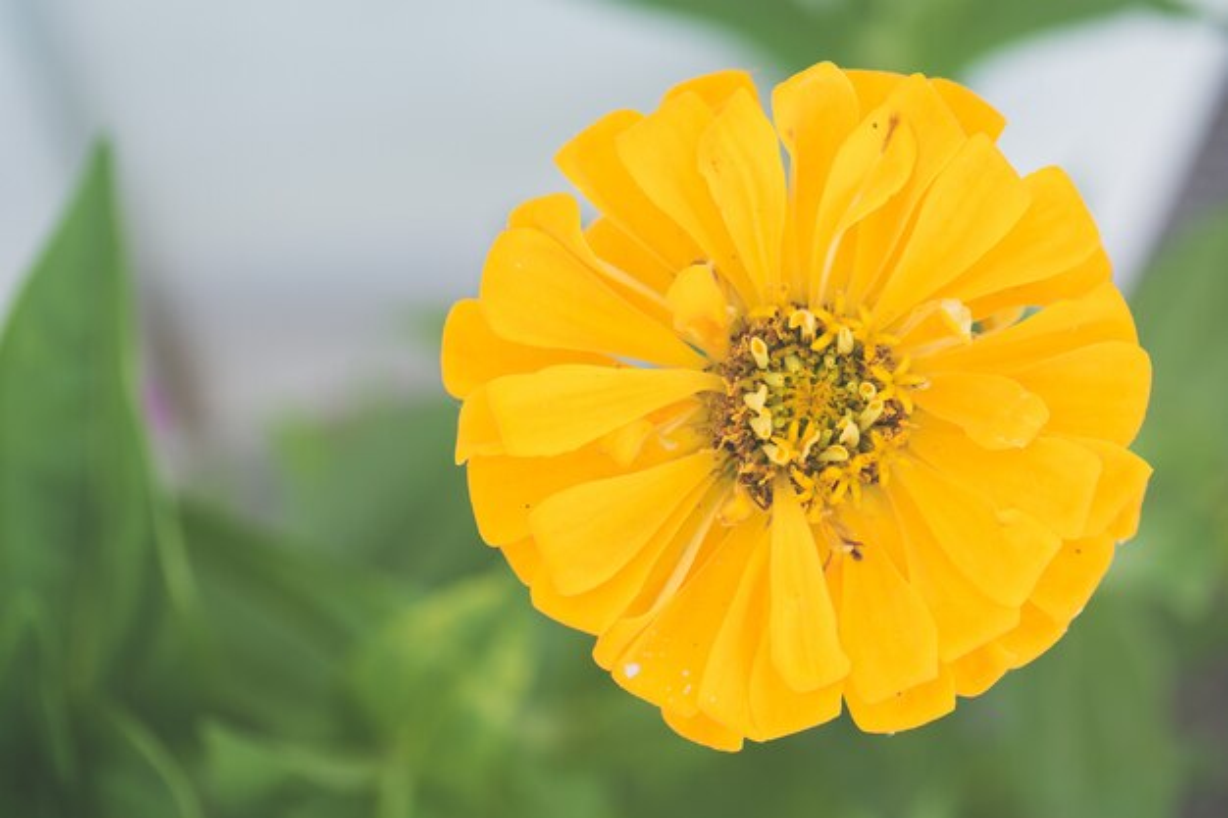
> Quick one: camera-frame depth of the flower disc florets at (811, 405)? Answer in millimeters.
220mm.
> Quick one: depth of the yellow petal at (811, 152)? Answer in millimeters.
200mm.
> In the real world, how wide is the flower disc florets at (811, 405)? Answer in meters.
0.021m.
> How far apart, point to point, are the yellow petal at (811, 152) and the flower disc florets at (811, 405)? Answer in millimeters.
32mm.
